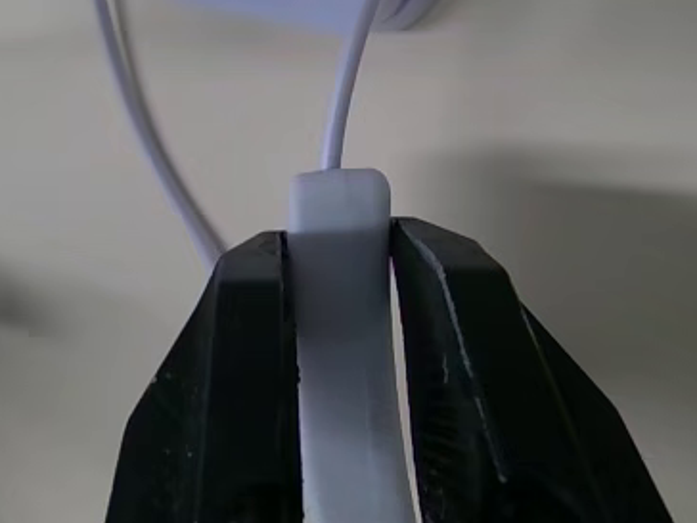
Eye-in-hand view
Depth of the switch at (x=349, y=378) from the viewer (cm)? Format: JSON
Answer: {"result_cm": 9.9}
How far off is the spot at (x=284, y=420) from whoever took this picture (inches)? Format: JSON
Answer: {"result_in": 2.6}
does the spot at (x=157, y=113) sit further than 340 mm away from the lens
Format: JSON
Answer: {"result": false}
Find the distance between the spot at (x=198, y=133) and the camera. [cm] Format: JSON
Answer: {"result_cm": 18.7}
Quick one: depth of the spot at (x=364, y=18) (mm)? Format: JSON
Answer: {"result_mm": 134}
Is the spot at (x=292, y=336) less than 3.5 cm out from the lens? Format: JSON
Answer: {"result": false}
